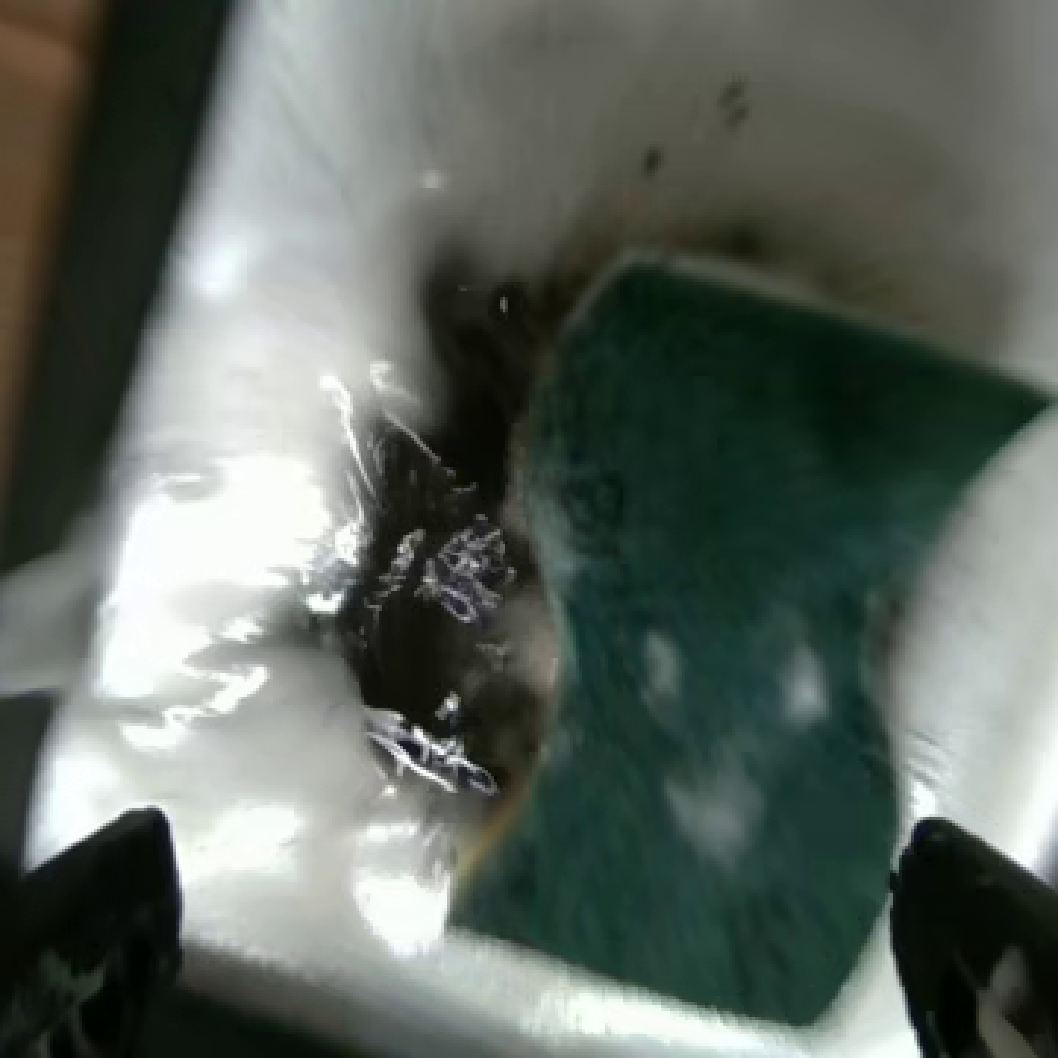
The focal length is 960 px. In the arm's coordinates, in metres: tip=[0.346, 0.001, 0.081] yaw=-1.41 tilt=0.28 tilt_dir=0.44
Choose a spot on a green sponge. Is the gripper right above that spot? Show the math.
Green sponge: pixel (759, 442)
Where the gripper would land: (560, 684)
Error right in the picture ≈ 0.027 m
Error up in the picture ≈ 0.038 m
Picture right, in the arm's axes = (cos(yaw), sin(yaw)) = (cos(-1.41), sin(-1.41)) = (0.160, -0.987)
Picture up, in the arm's axes = (-sin(yaw), cos(yaw)) = (0.987, 0.160)
Move = error right · picture right + error up · picture up = 0.027 · (0.160, -0.987) + 0.038 · (0.987, 0.160) = (0.042, -0.021) m
Goal = tip + move = (0.346, 0.001) + (0.042, -0.021) = (0.388, -0.020) m
Length of the move = √(0.042² + (-0.021)²) = 0.047 m
Lined up (within 0.02 m)? 0.047 ≥ 0.02, so no
